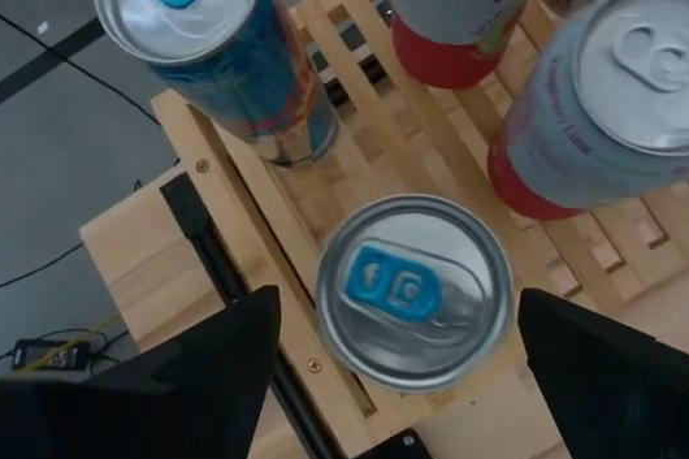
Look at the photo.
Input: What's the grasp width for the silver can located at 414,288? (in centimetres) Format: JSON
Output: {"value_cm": 5.2}
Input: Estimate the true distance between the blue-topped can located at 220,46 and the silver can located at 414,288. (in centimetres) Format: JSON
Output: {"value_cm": 9.0}
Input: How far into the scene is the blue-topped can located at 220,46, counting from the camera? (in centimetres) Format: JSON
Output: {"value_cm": 12.3}
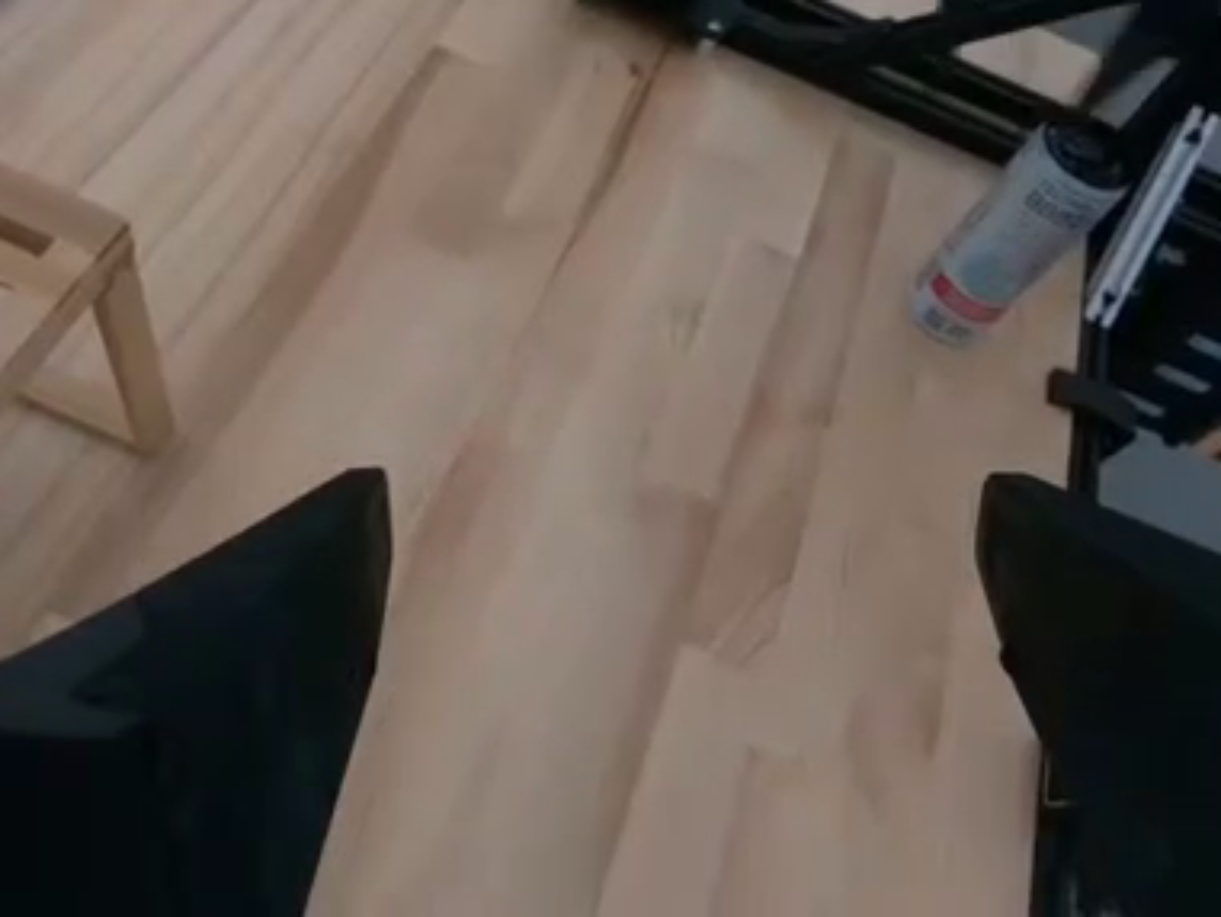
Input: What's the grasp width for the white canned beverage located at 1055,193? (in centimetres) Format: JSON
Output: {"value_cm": 5.4}
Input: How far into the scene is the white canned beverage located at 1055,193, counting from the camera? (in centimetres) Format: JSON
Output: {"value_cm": 56.0}
